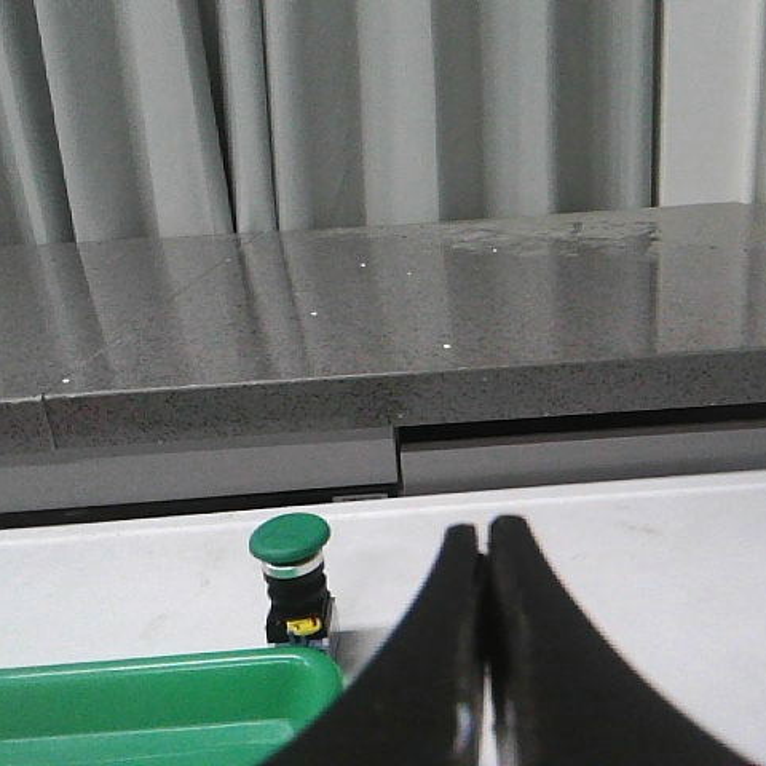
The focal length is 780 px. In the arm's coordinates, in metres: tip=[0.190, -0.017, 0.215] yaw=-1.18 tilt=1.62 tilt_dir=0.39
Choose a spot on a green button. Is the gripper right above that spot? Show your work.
Green button: pixel (291, 578)
Going straight down, the gripper lands: below the picture
Gap right in the picture ~ -0.104 m
Gap up in the picture ~ 0.226 m
Picture right, in the arm's axes = (cos(yaw), sin(yaw)) = (cos(-1.18), sin(-1.18)) = (0.381, -0.925)
Picture up, in the arm's axes = (-sin(yaw), cos(yaw)) = (0.925, 0.381)
Move = gap right * picture right + gap up * picture up = -0.104 * (0.381, -0.925) + 0.226 * (0.925, 0.381) = (0.169, 0.182) m
New position = tip + move = (0.190, -0.017) + (0.169, 0.182) = (0.359, 0.165) m
Length of the move = sqrt(0.169**2 + 0.182**2) = 0.248 m
Lined up (within 0.02 m)? 0.248 >= 0.02, so no
